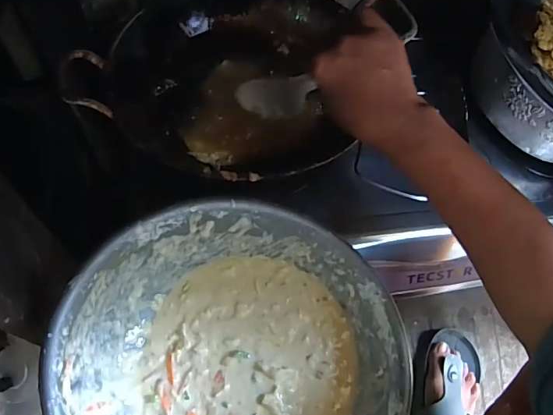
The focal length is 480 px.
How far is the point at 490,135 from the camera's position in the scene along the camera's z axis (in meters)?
0.57

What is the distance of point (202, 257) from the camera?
1.204ft

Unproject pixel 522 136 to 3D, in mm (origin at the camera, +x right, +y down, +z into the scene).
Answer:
(302, -90, 532)

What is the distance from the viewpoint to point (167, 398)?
326 millimetres

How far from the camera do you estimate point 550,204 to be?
56.2cm

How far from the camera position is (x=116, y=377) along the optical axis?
321 mm

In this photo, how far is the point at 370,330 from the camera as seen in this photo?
1.121 ft

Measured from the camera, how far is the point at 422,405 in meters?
0.61

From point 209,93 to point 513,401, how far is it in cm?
44.4

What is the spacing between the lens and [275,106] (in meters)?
0.49

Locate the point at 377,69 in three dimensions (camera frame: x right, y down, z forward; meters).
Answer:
(0.071, -0.095, 0.321)

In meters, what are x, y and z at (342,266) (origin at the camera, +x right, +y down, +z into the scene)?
(0.049, 0.043, 0.351)

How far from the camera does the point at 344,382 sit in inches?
13.45
